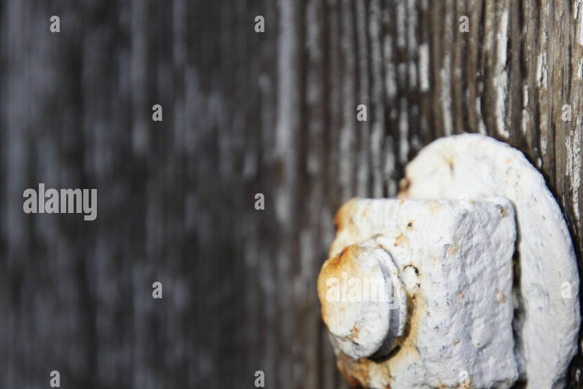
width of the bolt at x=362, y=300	1.4 cm
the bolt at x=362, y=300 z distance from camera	10.4 cm
